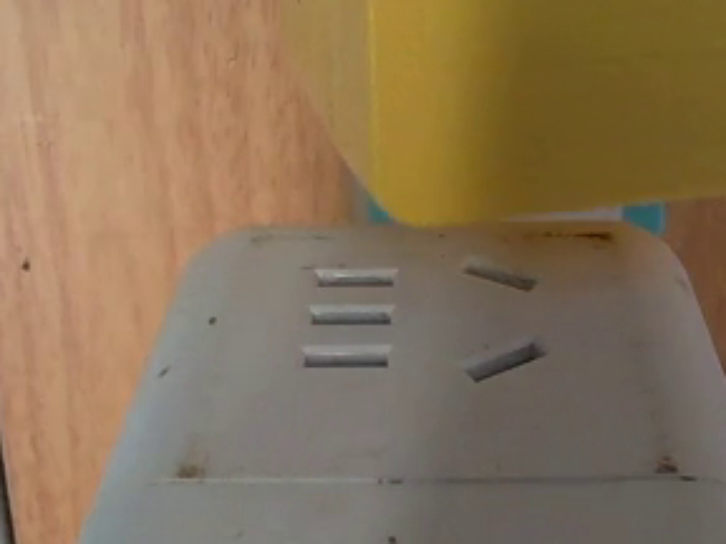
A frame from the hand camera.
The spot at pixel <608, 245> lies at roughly 102 mm from the camera.
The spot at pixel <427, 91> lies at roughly 82 mm from the camera.
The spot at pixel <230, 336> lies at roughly 93 mm from the camera.
